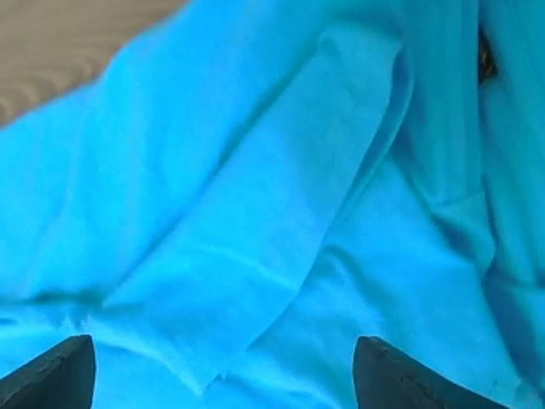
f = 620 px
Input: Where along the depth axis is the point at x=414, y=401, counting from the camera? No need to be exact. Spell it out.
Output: four inches
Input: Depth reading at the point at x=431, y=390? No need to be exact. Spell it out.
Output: four inches
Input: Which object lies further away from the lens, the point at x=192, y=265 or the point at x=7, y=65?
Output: the point at x=7, y=65
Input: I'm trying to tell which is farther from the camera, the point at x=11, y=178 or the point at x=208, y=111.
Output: the point at x=11, y=178
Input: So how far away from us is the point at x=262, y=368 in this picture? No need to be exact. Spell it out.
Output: nine inches
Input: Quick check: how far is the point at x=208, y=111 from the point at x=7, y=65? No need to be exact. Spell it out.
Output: five inches
